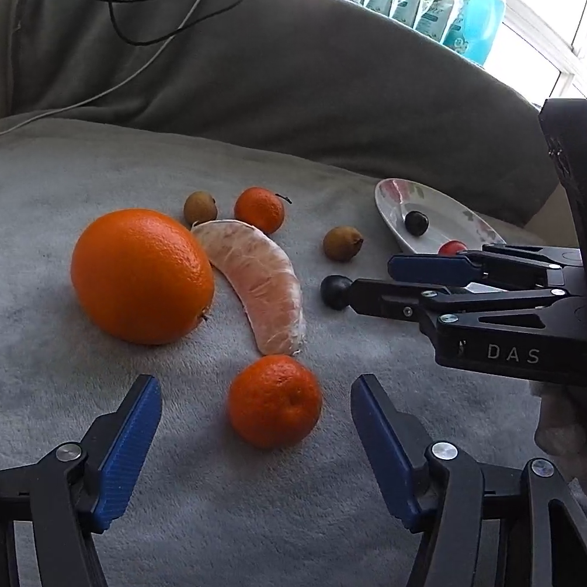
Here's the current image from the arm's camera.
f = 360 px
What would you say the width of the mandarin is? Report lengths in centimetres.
approximately 4.1 cm
